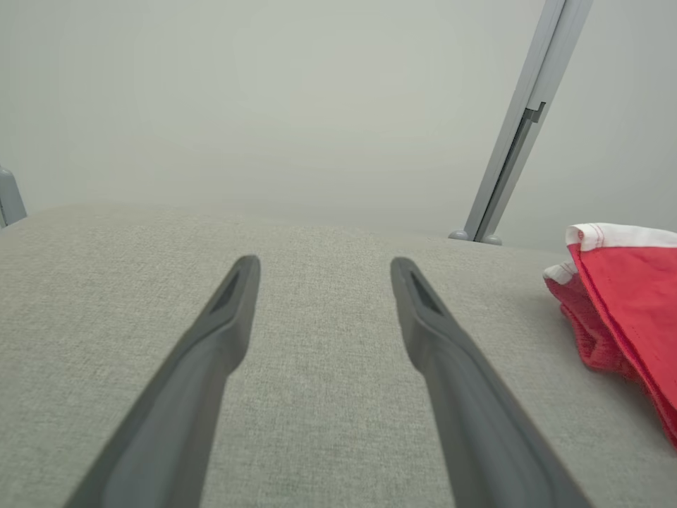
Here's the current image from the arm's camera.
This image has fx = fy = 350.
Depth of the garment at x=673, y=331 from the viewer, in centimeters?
22.4
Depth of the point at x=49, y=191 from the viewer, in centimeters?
71.7
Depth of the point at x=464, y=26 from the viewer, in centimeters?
52.5
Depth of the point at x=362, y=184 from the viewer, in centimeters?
67.2
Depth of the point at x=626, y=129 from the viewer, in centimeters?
59.1
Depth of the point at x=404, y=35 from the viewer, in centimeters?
53.6
